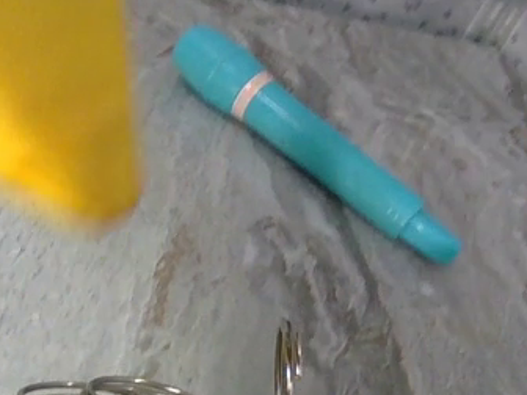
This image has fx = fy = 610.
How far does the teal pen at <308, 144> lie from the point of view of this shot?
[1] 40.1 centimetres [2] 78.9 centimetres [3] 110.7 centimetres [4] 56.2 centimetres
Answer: [1] 40.1 centimetres
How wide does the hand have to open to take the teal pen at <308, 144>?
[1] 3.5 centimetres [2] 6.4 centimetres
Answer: [1] 3.5 centimetres
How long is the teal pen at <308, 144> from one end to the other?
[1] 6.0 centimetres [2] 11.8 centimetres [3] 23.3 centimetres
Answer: [3] 23.3 centimetres
